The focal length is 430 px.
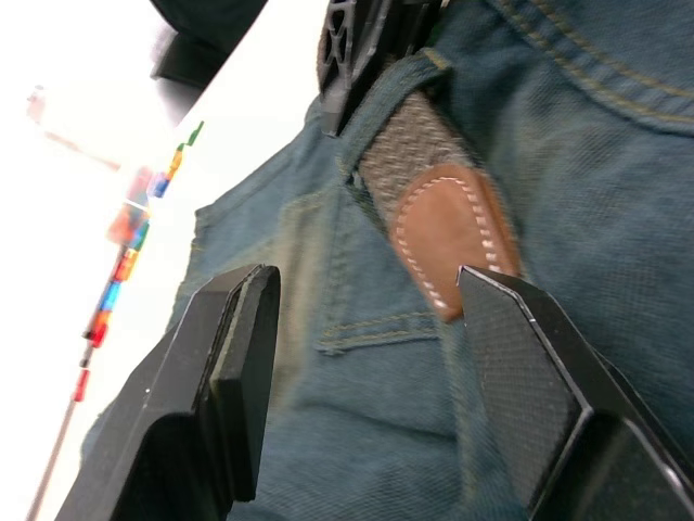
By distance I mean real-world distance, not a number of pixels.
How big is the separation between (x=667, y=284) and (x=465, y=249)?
0.047 m

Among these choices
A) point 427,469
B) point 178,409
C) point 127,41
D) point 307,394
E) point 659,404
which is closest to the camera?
point 178,409

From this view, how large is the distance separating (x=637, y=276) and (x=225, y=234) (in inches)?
11.37

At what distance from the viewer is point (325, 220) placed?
0.219m

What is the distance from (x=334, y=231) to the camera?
21.0 centimetres

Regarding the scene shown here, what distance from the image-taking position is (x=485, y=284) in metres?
0.084

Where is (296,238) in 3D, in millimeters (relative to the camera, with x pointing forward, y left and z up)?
(235, 26, 12)

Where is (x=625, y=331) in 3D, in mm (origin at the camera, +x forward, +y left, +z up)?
(84, -57, -14)

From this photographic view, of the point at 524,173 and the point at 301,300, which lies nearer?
the point at 524,173

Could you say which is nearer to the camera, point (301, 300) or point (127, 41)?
point (301, 300)

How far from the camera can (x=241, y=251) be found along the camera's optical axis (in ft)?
0.966

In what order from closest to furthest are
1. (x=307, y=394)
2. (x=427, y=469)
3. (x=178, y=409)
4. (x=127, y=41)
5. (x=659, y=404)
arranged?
1. (x=178, y=409)
2. (x=659, y=404)
3. (x=427, y=469)
4. (x=307, y=394)
5. (x=127, y=41)

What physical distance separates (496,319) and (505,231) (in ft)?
0.134

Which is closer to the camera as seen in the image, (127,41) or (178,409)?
(178,409)

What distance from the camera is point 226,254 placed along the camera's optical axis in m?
0.314

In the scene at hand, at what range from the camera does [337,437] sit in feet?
0.458

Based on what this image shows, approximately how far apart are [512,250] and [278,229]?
171mm

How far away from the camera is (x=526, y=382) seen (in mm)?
67

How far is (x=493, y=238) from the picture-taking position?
0.110 m

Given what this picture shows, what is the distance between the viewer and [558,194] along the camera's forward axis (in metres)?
0.106

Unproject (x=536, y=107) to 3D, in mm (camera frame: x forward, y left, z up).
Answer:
(127, -59, 46)

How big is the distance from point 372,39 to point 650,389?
12.8 centimetres

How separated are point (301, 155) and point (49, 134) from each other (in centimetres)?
60.4
